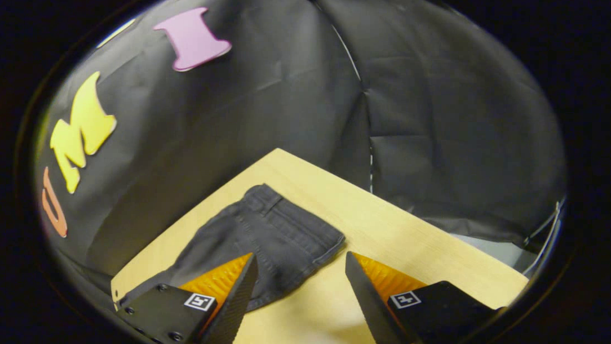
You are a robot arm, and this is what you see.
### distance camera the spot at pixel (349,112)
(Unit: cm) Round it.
about 60 cm

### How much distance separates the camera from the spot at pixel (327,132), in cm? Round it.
about 60 cm

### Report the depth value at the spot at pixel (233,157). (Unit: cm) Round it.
about 50 cm

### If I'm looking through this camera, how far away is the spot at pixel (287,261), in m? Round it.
about 0.20 m

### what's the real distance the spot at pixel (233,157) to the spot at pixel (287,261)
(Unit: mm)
about 398 mm

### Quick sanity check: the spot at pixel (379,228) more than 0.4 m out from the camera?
nope

